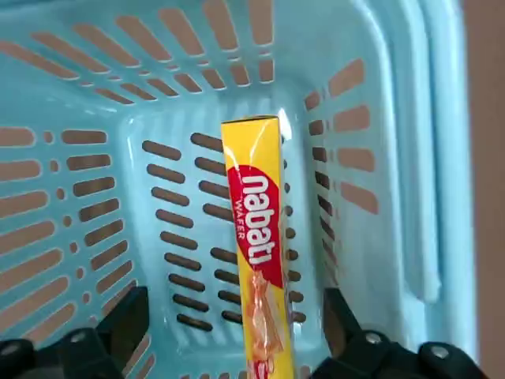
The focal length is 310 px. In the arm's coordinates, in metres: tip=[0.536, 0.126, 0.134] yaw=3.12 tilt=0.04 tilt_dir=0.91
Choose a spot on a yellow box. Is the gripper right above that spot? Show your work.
Yellow box: at (251, 140)
Where the gripper would land: (243, 265)
Offset right in the image ≈ 0.005 m
Offset up in the image ≈ 0.078 m
Image right, in the arm's axes = (cos(yaw), sin(yaw)) = (cos(3.12), sin(3.12)) = (-1.000, 0.022)
Image up, in the arm's axes = (-sin(yaw), cos(yaw)) = (-0.022, -1.000)
Move = offset right * image right + offset up * image up = 0.005 * (-1.000, 0.022) + 0.078 * (-0.022, -1.000) = (-0.007, -0.078) m
New position = tip + move = (0.536, 0.126) + (-0.007, -0.078) = (0.529, 0.048) m
Distance to move = sqrt((-0.007)^2 + (-0.078)^2) = 0.078 m
Lined up (within 0.02 m)? 0.078 >= 0.02, so no
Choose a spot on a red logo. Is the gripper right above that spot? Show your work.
Red logo: at (255, 193)
Where the gripper would land: (243, 265)
Offset right in the image ≈ 0.007 m
Offset up in the image ≈ 0.045 m
Image right, in the arm's axes = (cos(yaw), sin(yaw)) = (cos(3.12), sin(3.12)) = (-1.000, 0.022)
Image up, in the arm's axes = (-sin(yaw), cos(yaw)) = (-0.022, -1.000)
Move = offset right * image right + offset up * image up = 0.007 * (-1.000, 0.022) + 0.045 * (-0.022, -1.000) = (-0.008, -0.045) m
New position = tip + move = (0.536, 0.126) + (-0.008, -0.045) = (0.528, 0.081) m
Distance to move = sqrt((-0.008)^2 + (-0.045)^2) = 0.046 m
Lined up (within 0.02 m)? 0.046 >= 0.02, so no
